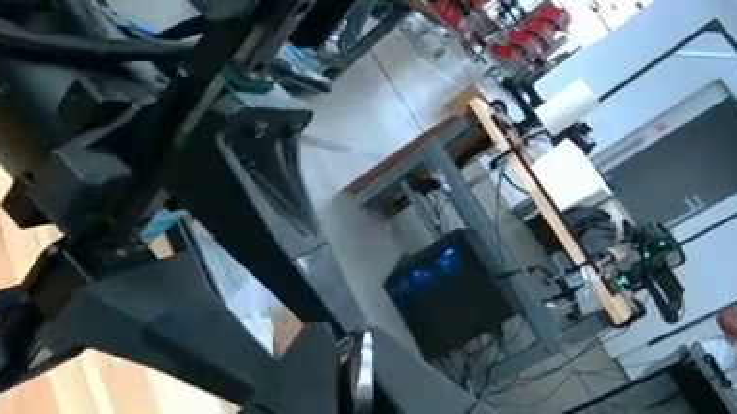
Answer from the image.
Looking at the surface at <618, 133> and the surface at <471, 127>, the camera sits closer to the surface at <471, 127>.
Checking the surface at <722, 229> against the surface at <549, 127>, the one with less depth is the surface at <549, 127>.
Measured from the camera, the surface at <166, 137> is 0.17 metres away.
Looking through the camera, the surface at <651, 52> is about 4.87 metres away.
